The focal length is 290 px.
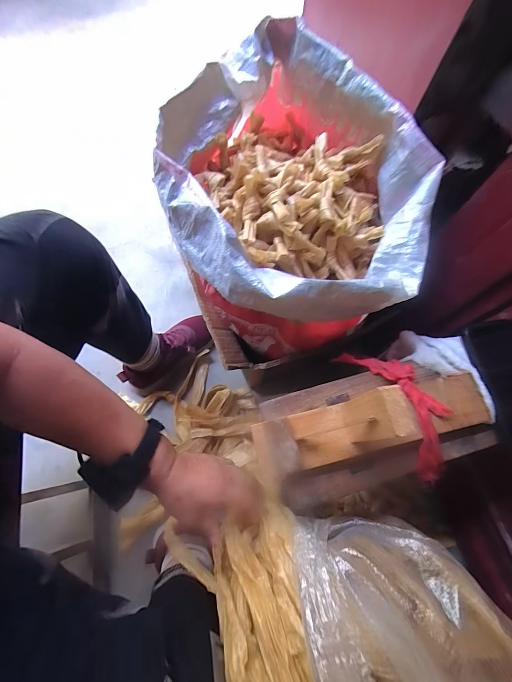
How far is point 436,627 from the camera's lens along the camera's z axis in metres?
0.268

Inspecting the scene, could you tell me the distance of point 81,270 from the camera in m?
0.357

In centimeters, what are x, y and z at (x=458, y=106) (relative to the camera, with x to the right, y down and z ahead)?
(25.4, -29.5, 36.7)

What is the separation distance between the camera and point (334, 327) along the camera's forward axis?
1.390 feet

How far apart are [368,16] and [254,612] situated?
3.988 feet

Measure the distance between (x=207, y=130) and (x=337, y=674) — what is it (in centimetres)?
60.3

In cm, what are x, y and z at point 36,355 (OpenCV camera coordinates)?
(-19.5, 1.3, 25.9)

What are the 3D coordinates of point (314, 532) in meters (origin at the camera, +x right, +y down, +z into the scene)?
(0.067, 0.221, 0.338)

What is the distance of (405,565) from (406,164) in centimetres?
47.4

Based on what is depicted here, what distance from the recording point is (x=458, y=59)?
32.4 cm

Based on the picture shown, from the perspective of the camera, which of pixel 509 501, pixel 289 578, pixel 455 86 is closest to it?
pixel 289 578

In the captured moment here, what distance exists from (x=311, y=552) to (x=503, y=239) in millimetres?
440

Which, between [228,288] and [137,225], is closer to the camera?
[228,288]

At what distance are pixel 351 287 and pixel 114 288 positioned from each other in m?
0.311

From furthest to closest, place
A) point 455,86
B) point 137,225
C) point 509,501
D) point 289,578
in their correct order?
point 137,225 > point 509,501 > point 455,86 > point 289,578

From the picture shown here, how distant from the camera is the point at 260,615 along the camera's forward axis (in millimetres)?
299

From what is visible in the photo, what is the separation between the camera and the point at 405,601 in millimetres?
282

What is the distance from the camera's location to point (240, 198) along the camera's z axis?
14.87 inches

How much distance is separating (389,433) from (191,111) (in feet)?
1.475

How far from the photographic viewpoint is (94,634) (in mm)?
272

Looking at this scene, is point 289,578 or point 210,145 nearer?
point 289,578

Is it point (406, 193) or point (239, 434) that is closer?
point (406, 193)

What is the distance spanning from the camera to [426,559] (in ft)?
1.052
